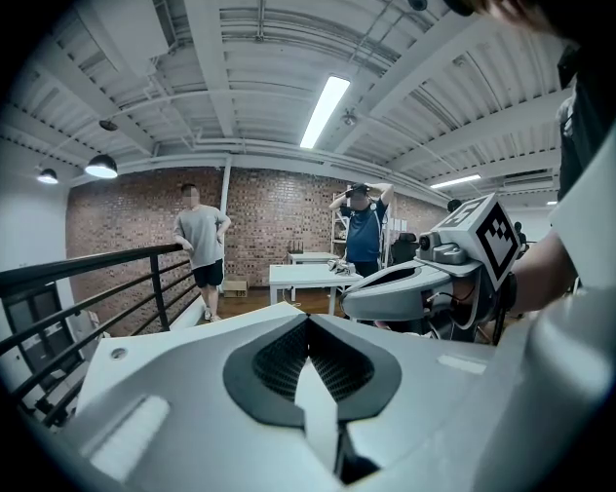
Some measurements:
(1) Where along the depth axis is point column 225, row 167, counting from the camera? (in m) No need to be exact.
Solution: 2.2 meters
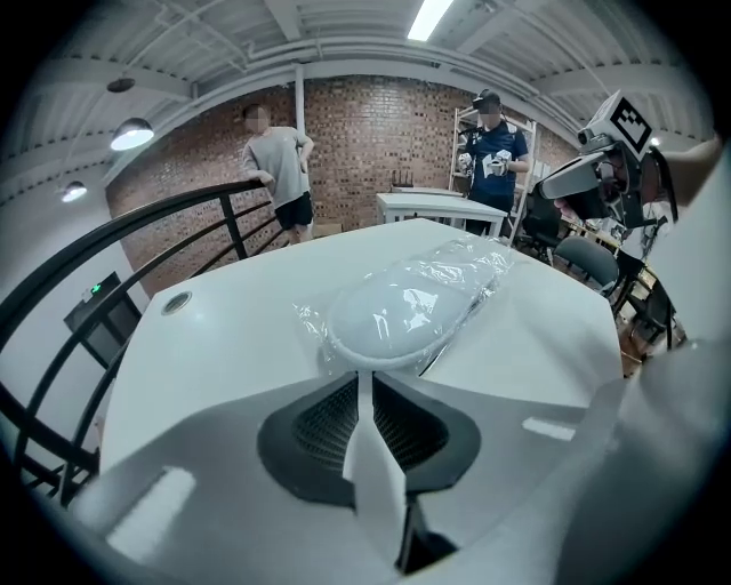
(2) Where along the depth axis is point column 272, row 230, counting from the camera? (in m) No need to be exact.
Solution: 2.5 meters
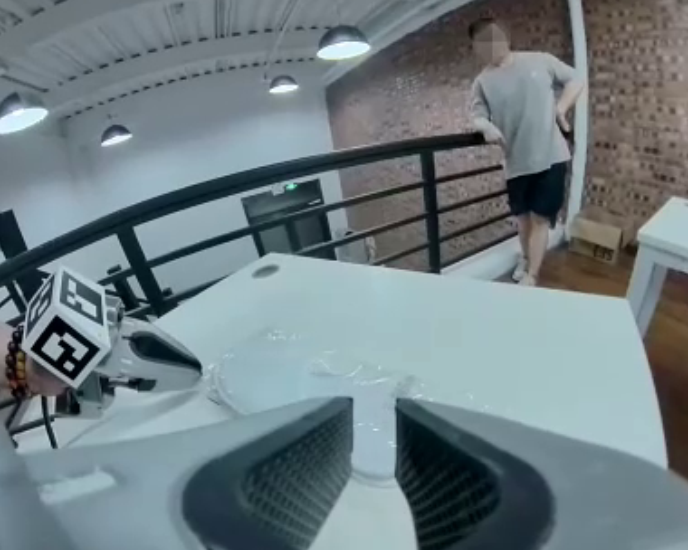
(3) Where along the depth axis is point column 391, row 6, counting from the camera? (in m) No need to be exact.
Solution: 2.7 meters
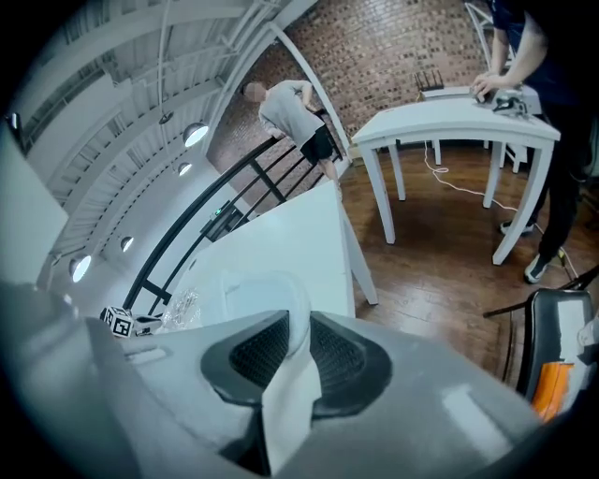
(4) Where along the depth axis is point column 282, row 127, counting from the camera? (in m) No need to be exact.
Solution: 1.2 meters
